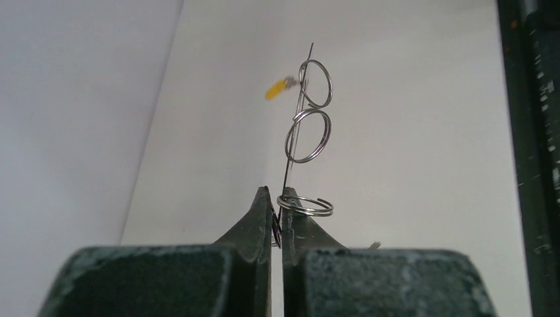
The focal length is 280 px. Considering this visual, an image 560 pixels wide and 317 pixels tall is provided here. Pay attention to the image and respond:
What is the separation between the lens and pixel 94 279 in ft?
0.103

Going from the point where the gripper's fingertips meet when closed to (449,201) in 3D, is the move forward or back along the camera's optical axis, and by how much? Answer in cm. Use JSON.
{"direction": "forward", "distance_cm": 22.1}

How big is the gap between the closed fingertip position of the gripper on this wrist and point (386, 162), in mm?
314

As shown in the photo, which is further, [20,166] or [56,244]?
[56,244]

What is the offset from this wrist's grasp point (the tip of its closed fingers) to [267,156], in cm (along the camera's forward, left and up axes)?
(37.1, 2.4, 2.4)

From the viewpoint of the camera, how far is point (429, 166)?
394mm

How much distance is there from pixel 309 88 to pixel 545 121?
1.110ft

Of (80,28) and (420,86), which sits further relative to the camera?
(80,28)

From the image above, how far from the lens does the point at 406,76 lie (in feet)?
1.469

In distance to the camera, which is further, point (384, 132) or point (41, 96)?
point (41, 96)

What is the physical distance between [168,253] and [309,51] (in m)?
0.566

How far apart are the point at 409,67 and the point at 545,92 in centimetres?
17.3

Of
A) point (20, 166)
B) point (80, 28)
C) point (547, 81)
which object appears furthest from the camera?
point (80, 28)

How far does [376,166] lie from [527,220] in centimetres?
18.6

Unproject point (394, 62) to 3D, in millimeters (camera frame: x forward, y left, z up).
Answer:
(464, -186, 160)

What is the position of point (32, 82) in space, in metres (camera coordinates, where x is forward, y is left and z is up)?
(0.493, 0.437, 0.136)

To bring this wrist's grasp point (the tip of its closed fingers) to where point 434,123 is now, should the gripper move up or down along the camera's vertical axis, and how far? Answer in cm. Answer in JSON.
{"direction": "up", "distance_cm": 7.0}

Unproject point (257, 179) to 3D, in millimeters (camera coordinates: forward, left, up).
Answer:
(515, 43, -35)

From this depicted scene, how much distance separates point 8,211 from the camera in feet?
1.512

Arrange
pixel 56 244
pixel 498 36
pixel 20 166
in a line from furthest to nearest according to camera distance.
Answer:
pixel 56 244, pixel 20 166, pixel 498 36

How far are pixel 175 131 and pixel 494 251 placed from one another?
61.9 centimetres

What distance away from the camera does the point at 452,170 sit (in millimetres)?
380

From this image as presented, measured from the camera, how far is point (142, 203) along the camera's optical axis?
0.631 meters

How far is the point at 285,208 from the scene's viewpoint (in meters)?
0.112

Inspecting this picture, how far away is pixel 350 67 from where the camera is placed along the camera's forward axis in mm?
498

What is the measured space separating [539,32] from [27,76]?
0.795 meters

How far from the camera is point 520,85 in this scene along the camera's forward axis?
37.7 centimetres
